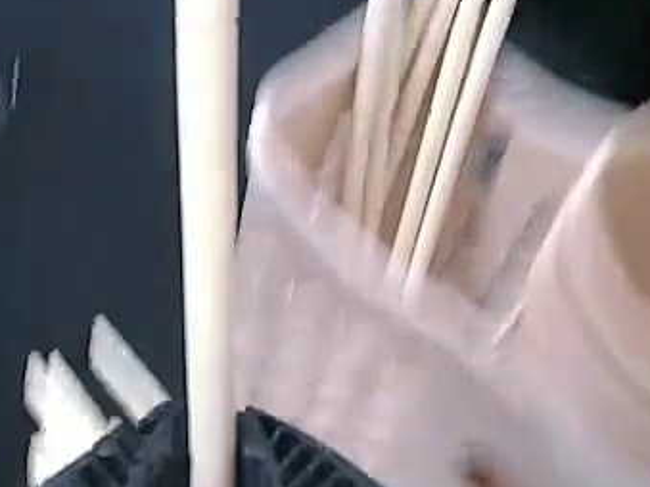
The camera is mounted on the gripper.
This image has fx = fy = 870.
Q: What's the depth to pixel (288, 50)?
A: 45.7 centimetres
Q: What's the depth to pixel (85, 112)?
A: 39.6 centimetres
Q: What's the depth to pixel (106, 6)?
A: 43.7 centimetres
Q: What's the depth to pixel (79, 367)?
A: 32.3 centimetres
